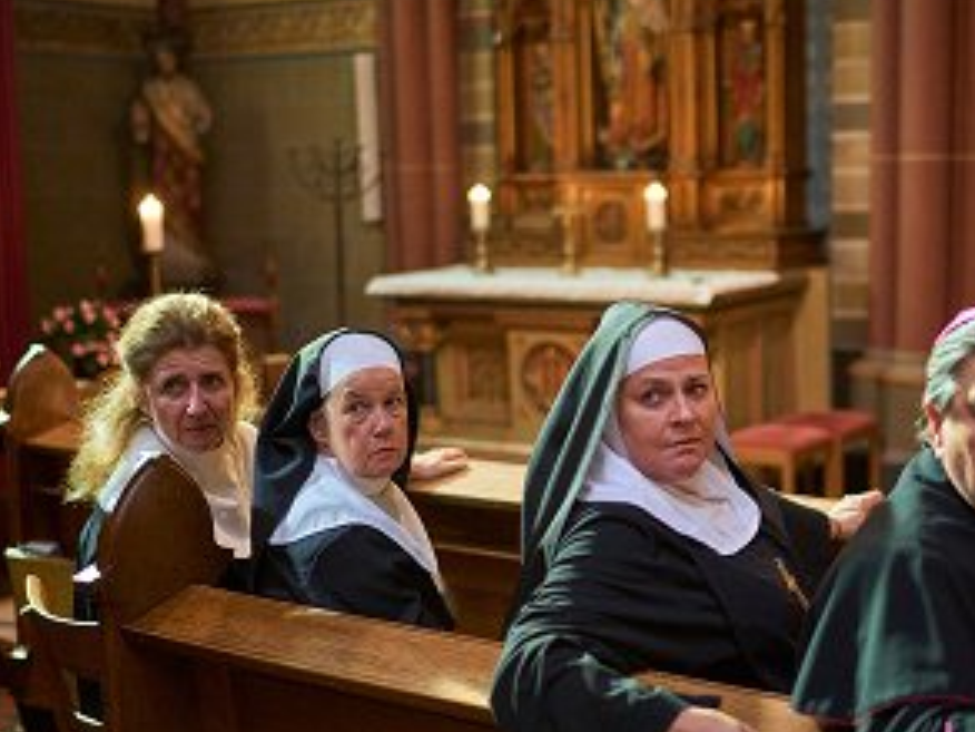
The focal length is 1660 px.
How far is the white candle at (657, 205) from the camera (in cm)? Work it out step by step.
Endpoints: (655, 179), (655, 232)
True size ~ 25.1 cm
Apparent size = 232 - 179 = 53 px
Distance from the camera = focal length * true size / apparent size = 1660 * 25.1 / 53 = 786.2 cm
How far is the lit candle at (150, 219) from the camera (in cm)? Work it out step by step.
Endpoints: (150, 193), (150, 254)
True size ~ 20.0 cm
Apparent size = 254 - 193 = 61 px
Distance from the camera = focal length * true size / apparent size = 1660 * 20.0 / 61 = 544.3 cm
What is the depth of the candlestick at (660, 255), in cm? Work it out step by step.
Endpoints: (658, 228), (660, 276)
True size ~ 23.7 cm
Apparent size = sqrt((660 - 658)**2 + (276 - 228)**2) = 48 px
Distance from the camera = focal length * true size / apparent size = 1660 * 23.7 / 48 = 819.6 cm
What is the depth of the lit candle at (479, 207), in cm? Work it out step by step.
Endpoints: (479, 182), (479, 233)
True size ~ 26.4 cm
Apparent size = 233 - 182 = 51 px
Distance from the camera = focal length * true size / apparent size = 1660 * 26.4 / 51 = 859.3 cm
